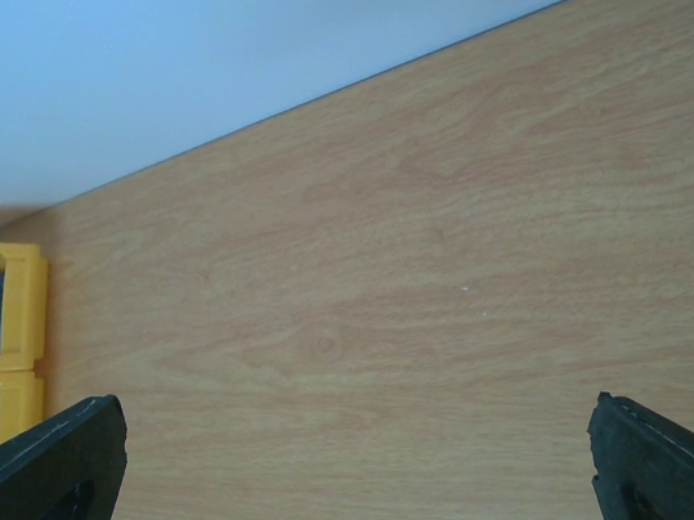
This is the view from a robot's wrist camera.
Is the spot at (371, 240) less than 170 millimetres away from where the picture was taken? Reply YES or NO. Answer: NO
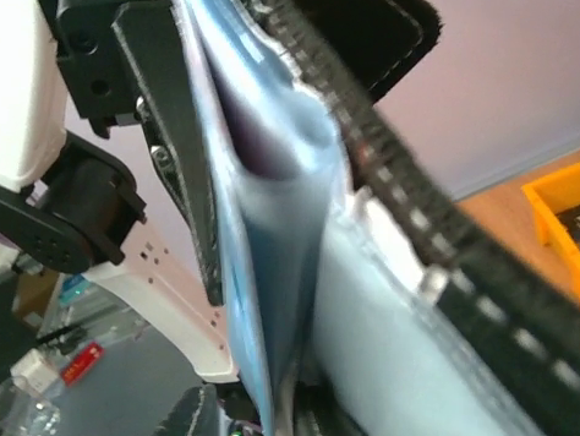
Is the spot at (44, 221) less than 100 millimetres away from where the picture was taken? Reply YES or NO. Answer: NO
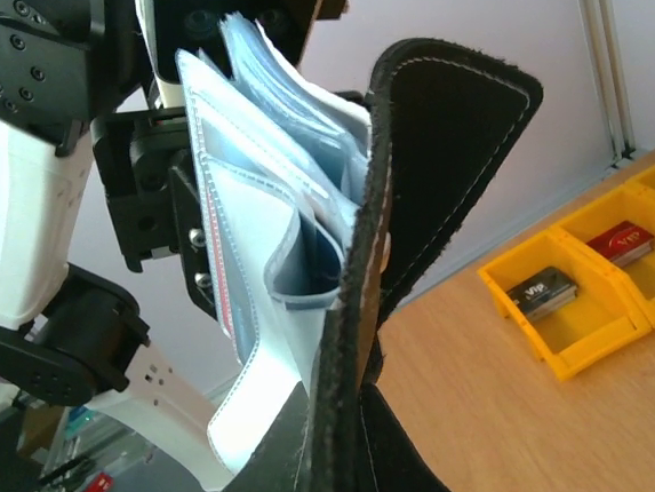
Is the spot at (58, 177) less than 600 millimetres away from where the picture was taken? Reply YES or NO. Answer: YES
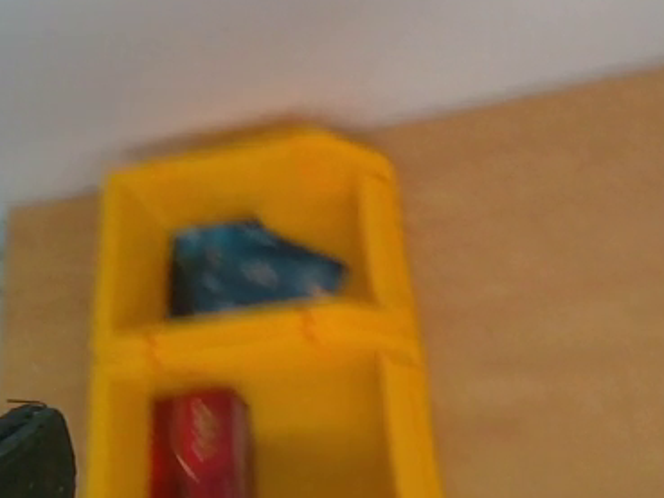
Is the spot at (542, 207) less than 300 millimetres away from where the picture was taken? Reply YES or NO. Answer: NO
